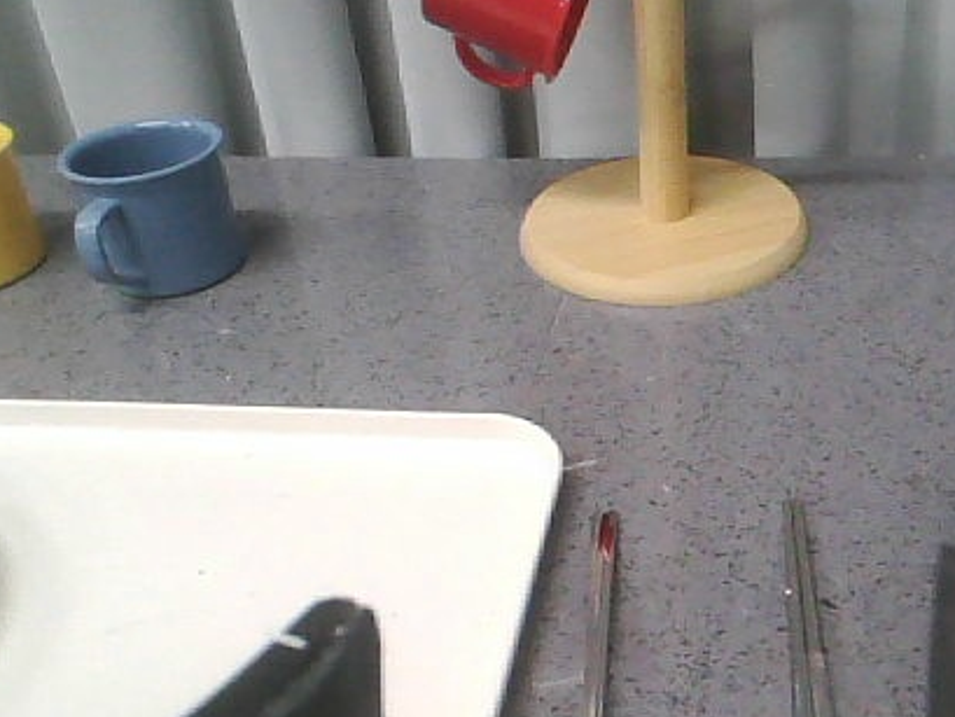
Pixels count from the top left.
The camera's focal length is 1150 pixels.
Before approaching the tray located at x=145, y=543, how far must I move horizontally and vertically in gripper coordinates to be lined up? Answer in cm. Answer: 18.4 centimetres to the left, then 13.8 centimetres down
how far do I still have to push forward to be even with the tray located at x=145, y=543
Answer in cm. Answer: 26.9 centimetres
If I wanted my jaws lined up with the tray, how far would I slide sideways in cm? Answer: 18.4 centimetres to the left
